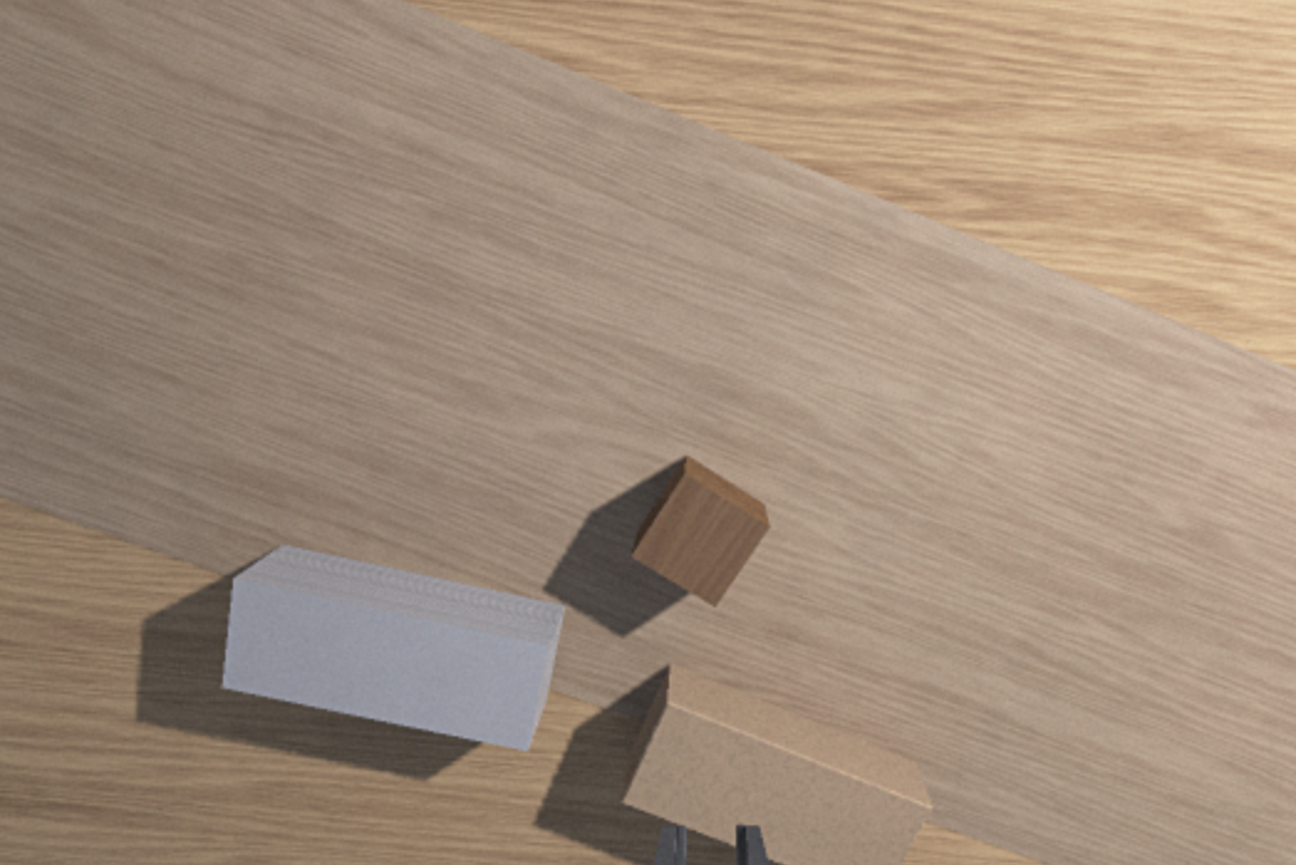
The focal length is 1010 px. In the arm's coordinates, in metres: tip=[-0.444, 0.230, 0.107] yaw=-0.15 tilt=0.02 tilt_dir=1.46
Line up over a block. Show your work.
Block: at (700, 531)
Going straight down, the gripper lands at: (708, 553)
Offset right in the image ~ -0.003 m
Offset up in the image ~ 0.008 m
Image right, in the arm's axes = (cos(yaw), sin(yaw)) = (cos(-0.15), sin(-0.15)) = (0.989, -0.149)
Image up, in the arm's axes = (-sin(yaw), cos(yaw)) = (0.149, 0.989)
Move = offset right * image right + offset up * image up = -0.003 * (0.989, -0.149) + 0.008 * (0.149, 0.989) = (-0.002, 0.008) m
Goal = tip + move = (-0.444, 0.230) + (-0.002, 0.008) = (-0.446, 0.238) m
Distance to move = sqrt((-0.002)**2 + 0.008**2) = 0.008 m
Lined up before the move (within 0.02 m)? 0.008 < 0.02, so yes
